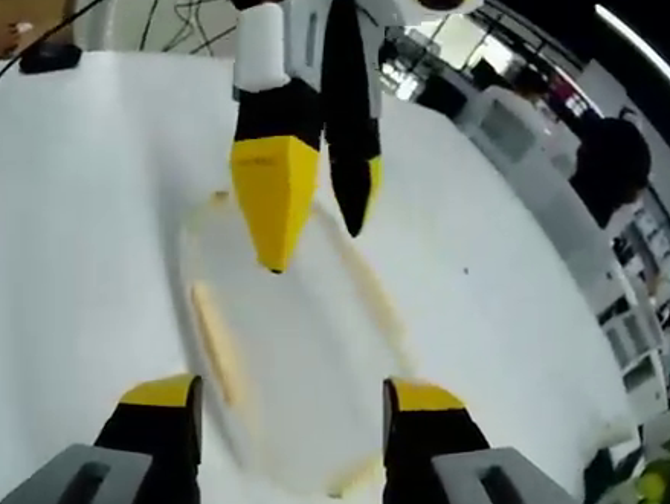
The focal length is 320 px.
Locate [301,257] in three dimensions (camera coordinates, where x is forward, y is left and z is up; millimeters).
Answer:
(287, 30, -5)

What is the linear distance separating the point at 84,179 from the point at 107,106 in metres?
0.129

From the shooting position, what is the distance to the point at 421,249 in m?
0.393

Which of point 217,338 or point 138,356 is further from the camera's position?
point 138,356

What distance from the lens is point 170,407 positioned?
0.076m

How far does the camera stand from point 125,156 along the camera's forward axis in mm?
250

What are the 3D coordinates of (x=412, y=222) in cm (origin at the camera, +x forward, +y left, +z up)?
(42.3, -10.4, 3.9)

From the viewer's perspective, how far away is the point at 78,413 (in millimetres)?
125

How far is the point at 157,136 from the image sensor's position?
0.285 metres

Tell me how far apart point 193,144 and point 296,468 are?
314 mm

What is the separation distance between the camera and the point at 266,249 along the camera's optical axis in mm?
110

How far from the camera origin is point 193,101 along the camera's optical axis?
1.158 ft

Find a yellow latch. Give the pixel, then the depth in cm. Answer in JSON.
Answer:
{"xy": [217, 344], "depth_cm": 14.1}

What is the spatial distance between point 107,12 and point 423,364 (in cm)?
207.2

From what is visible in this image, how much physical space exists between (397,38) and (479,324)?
5082mm

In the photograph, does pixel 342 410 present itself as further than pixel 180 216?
No

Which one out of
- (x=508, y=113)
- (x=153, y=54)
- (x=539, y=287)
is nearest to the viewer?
(x=153, y=54)

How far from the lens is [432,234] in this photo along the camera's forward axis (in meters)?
0.431
